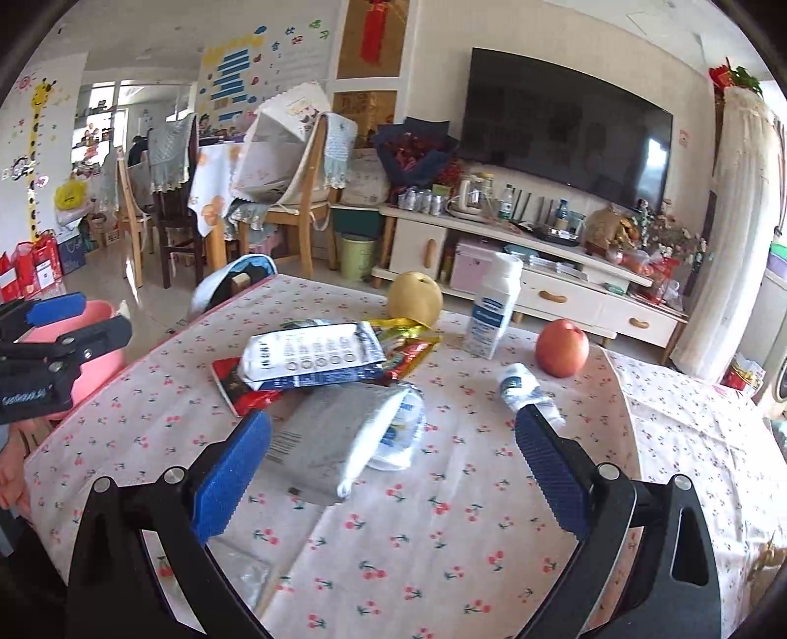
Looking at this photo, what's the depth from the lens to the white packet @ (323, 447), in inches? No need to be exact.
The depth is 8 inches.
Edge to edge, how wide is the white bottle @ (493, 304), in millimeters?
Close to 50 millimeters.
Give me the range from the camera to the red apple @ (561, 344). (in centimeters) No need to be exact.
35 centimeters from the camera.
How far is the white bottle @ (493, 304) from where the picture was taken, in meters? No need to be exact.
0.36 meters or so.
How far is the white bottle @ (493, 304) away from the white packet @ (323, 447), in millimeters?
Around 255 millimeters, point to point.
